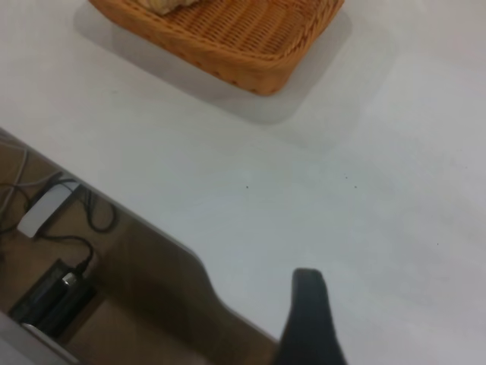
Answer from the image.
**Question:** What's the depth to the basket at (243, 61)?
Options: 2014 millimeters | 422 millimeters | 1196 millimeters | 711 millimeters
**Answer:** 422 millimeters

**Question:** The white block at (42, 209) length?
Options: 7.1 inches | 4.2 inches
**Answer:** 7.1 inches

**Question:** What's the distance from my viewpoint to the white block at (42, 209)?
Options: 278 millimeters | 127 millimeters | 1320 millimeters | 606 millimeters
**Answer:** 1320 millimeters

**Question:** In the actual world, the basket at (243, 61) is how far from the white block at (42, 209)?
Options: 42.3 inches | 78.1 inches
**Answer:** 42.3 inches

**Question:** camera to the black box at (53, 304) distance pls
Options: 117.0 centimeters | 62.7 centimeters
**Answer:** 117.0 centimeters

